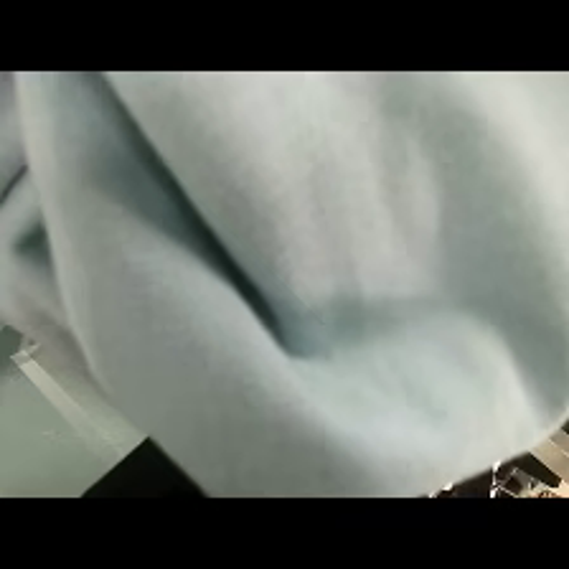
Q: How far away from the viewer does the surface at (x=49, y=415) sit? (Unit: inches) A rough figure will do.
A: About 6 inches
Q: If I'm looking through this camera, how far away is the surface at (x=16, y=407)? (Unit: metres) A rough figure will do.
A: About 0.15 metres
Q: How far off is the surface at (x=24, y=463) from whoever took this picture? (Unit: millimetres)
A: About 161 millimetres
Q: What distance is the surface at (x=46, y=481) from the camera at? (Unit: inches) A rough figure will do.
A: About 7 inches
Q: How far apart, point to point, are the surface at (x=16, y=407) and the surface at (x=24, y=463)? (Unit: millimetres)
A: About 18 millimetres
